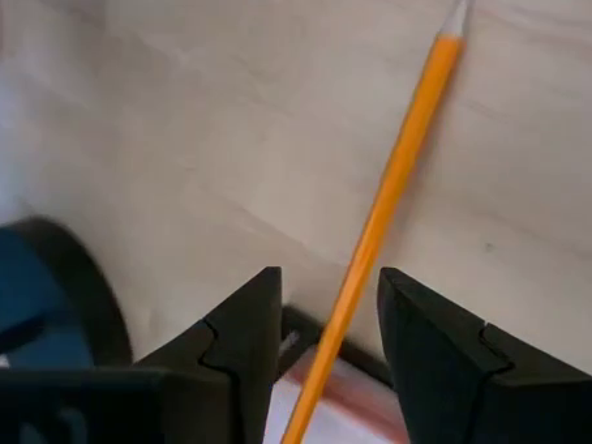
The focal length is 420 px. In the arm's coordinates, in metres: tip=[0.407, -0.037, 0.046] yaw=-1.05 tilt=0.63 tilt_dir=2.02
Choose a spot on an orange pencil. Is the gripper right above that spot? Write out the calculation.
Orange pencil: pixel (387, 209)
Going straight down, the gripper lands at: (404, 234)
Gap right in the picture ≈ -0.003 m
Gap up in the picture ≈ 0.011 m
Picture right, in the arm's axes = (cos(yaw), sin(yaw)) = (cos(-1.05), sin(-1.05)) = (0.498, -0.867)
Picture up, in the arm's axes = (-sin(yaw), cos(yaw)) = (0.867, 0.498)
Move = gap right × picture right + gap up × picture up = -0.003 × (0.498, -0.867) + 0.011 × (0.867, 0.498) = (0.008, 0.008) m
New position = tip + move = (0.407, -0.037) + (0.008, 0.008) = (0.415, -0.029) m
Distance to move = √(0.008² + 0.008²) = 0.011 m
Lined up (within 0.02 m)? 0.011 < 0.02, so yes
